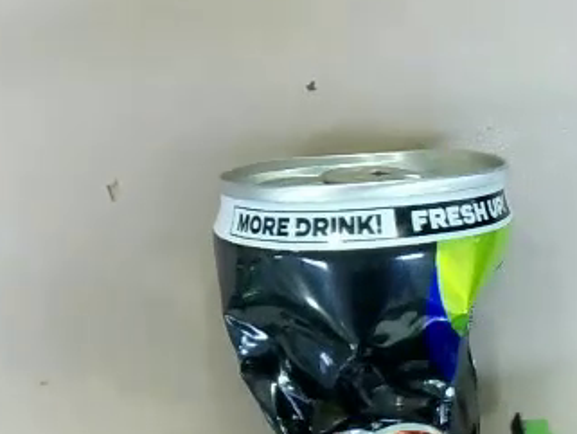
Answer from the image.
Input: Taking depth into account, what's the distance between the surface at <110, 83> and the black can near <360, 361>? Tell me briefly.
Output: Around 8.4 cm, point to point.
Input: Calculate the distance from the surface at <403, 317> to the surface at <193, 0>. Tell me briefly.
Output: It's about 8.3 cm.
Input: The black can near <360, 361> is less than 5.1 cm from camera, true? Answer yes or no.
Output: No
